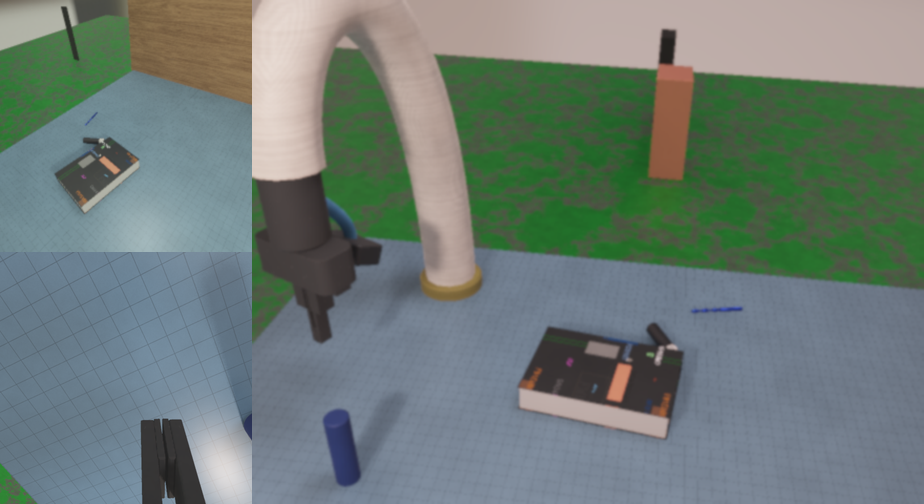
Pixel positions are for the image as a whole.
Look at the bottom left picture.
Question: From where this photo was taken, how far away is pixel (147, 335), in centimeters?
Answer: about 17 centimeters

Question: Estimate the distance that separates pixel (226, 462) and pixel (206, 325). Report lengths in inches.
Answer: about 5 inches

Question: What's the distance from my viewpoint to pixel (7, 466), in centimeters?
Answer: about 22 centimeters

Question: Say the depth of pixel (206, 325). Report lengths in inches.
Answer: about 7 inches

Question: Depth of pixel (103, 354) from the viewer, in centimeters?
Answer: about 18 centimeters

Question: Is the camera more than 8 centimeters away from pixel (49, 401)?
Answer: yes

